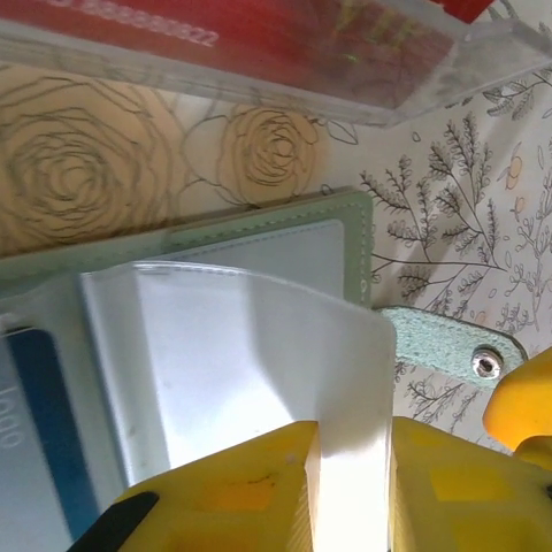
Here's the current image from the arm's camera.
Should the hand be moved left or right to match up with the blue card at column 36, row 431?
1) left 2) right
1) left

